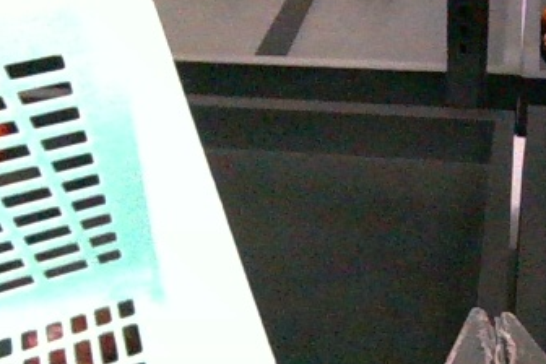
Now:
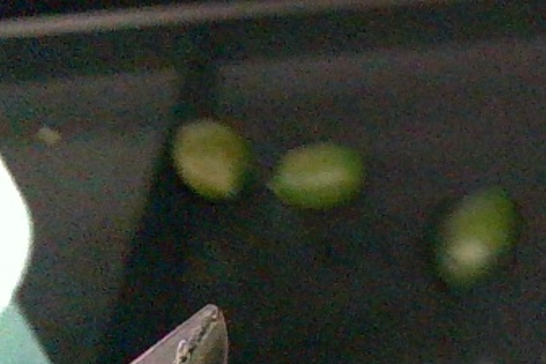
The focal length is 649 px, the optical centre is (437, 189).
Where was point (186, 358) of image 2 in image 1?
on the gripper
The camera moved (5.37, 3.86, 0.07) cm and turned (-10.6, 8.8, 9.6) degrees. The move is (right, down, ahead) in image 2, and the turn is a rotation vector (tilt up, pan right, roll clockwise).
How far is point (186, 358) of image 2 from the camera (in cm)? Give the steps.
Match in image 1: it moves with the camera, so can't triangulate
Depth by eye ≈ 8.4 cm
